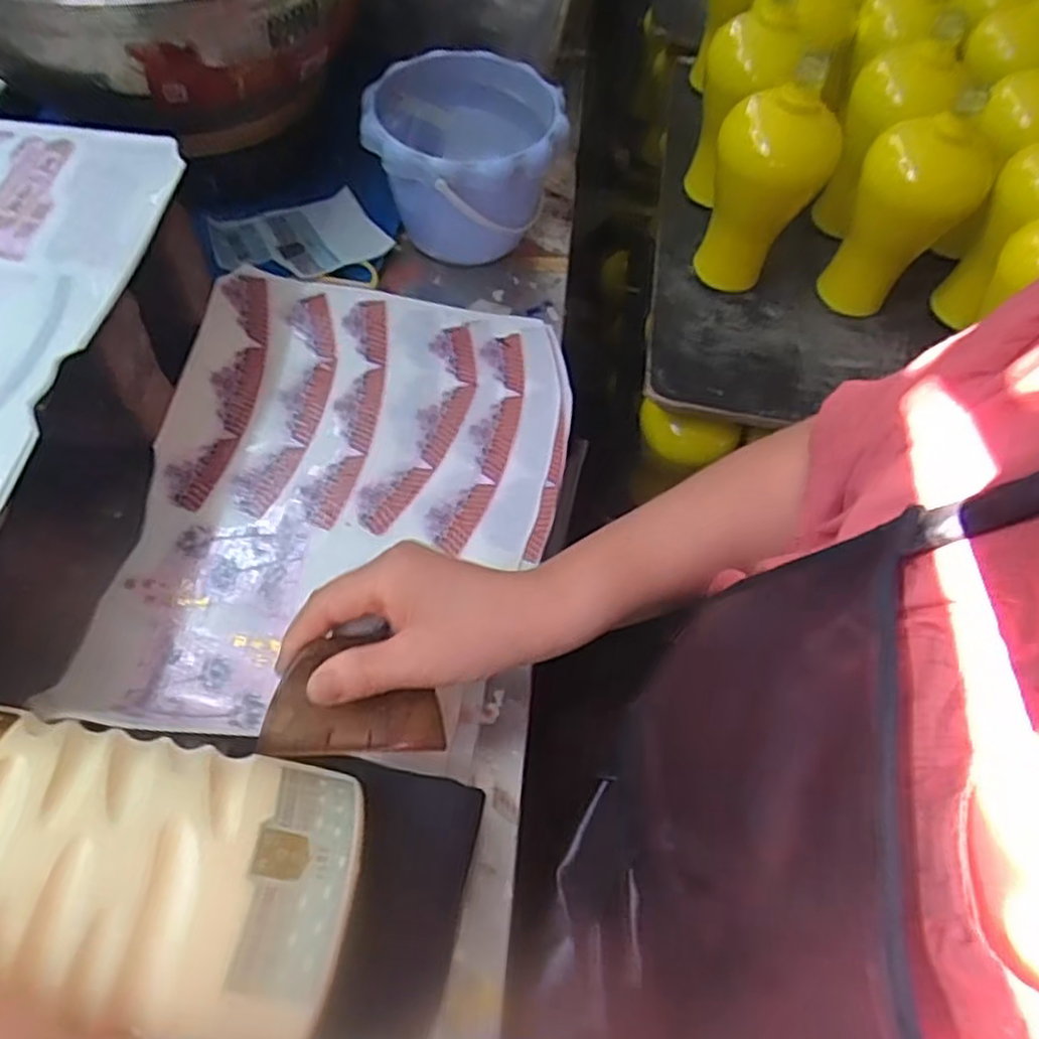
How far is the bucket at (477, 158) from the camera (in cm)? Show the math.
Edges: (464, 50), (464, 266)
Physical size ≈ 18.0 cm
Size in pixels = 266 - 50 = 216 px
Focal length ≈ 730 px
Distance = focal length · physical size / size in pixels = 730 · 18.0 / 216 = 60.8 cm
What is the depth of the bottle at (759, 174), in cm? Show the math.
Edges: (818, 93), (693, 271)
Physical size ≈ 19.8 cm
Size in pixels = √((818 - 693)² + (271 - 93)²) = 218 px
Distance = focal length · physical size / size in pixels = 730 · 19.8 / 218 = 66.3 cm
